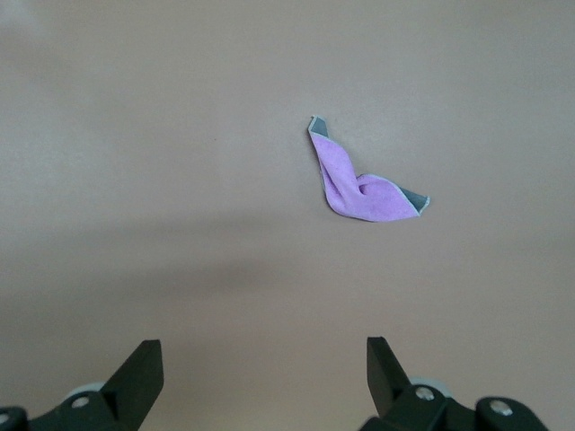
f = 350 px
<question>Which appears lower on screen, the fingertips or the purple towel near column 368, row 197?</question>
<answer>the fingertips</answer>
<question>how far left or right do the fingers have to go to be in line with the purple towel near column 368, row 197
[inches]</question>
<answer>5.6 in to the right</answer>
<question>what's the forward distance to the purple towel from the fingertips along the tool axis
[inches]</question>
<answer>15.9 in</answer>
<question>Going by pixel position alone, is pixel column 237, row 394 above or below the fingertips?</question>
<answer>below</answer>
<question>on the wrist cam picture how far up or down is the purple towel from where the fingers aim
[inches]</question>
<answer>1.8 in up</answer>
